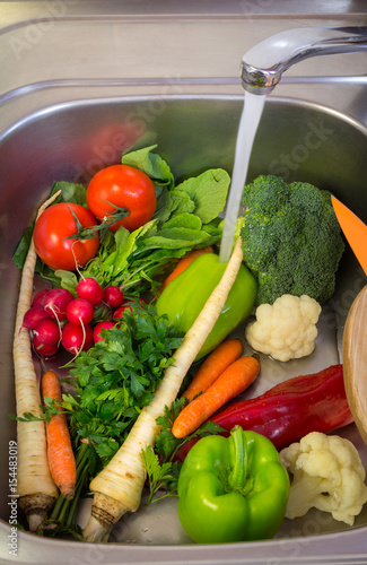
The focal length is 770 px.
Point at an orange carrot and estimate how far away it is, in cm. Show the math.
Pixel: (59, 441)
Opposite edges: (49, 371), (68, 498)
Size in the image = sqrt((68 - 49)**2 + (498 - 371)**2) = 128 px
Physical size ~ 10.6 cm
Depth = focal length * physical size / size in the image = 770 * 10.6 / 128 = 63.8 cm
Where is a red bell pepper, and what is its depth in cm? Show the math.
Pixel: (290, 408)
Opposite edges: (177, 453), (344, 394)
Size in the image = sqrt((344 - 177)**2 + (453 - 394)**2) = 177 px
Physical size ~ 15.2 cm
Depth = focal length * physical size / size in the image = 770 * 15.2 / 177 = 66.1 cm
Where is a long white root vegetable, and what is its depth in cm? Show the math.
Pixel: (31, 401)
Opposite edges: (33, 530), (42, 205)
Size in the image = sqrt((42 - 33)**2 + (530 - 205)**2) = 325 px
Physical size ~ 26.9 cm
Depth = focal length * physical size / size in the image = 770 * 26.9 / 325 = 63.7 cm
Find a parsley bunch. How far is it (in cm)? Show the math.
Pixel: (111, 396)
Opposite edges: (45, 533), (151, 305)
Size in the image = sqrt((151 - 45)**2 + (533 - 305)**2) = 251 px
Physical size ~ 20.7 cm
Depth = focal length * physical size / size in the image = 770 * 20.7 / 251 = 63.5 cm
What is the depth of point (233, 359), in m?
0.72
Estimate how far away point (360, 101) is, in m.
0.73
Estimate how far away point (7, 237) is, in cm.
73.1
